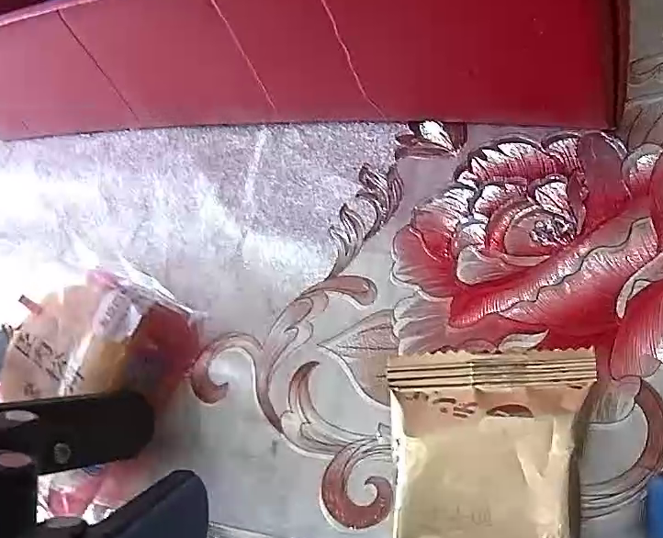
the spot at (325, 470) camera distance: 16.7 centimeters
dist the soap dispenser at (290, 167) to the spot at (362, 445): no soap dispenser in view
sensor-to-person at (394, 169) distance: can't see any person
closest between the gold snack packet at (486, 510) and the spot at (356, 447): the gold snack packet at (486, 510)
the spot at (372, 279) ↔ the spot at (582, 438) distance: 7.4 centimeters
